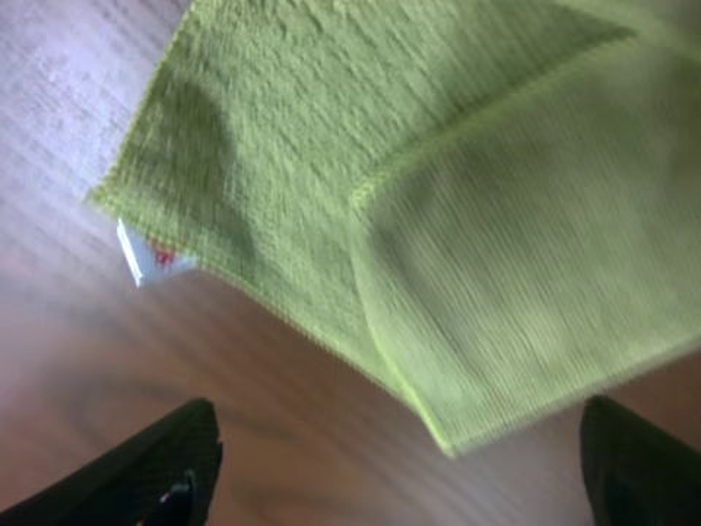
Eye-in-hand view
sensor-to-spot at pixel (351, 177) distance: 14.5 cm
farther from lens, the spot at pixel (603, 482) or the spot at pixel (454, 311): The spot at pixel (454, 311)
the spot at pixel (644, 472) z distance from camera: 6.8 cm
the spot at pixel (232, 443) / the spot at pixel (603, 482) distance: 16.2 cm
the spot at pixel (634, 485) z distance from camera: 7.2 cm
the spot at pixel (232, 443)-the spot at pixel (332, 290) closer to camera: The spot at pixel (332, 290)
